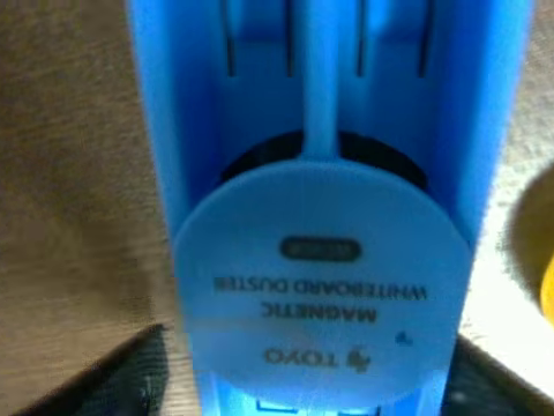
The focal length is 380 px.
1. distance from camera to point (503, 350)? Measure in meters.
0.097 m
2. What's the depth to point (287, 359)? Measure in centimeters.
6.9 cm
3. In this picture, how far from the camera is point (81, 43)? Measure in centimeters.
7.8 cm
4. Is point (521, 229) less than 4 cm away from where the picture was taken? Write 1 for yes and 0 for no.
0
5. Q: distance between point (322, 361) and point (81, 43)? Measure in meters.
0.078 m
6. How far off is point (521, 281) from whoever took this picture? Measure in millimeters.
87 mm
